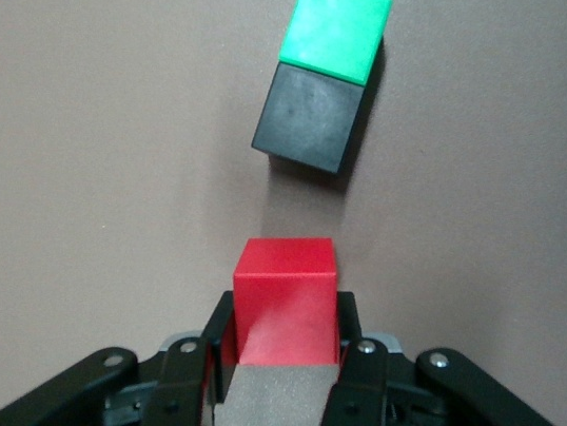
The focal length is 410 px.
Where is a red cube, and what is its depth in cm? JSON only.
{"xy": [286, 289], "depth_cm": 13.6}
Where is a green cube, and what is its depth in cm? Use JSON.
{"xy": [335, 27], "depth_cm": 16.2}
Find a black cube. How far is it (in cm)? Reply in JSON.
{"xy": [308, 118], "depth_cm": 16.3}
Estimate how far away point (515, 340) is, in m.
0.183
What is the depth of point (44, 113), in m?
0.208
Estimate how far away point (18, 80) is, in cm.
20.9
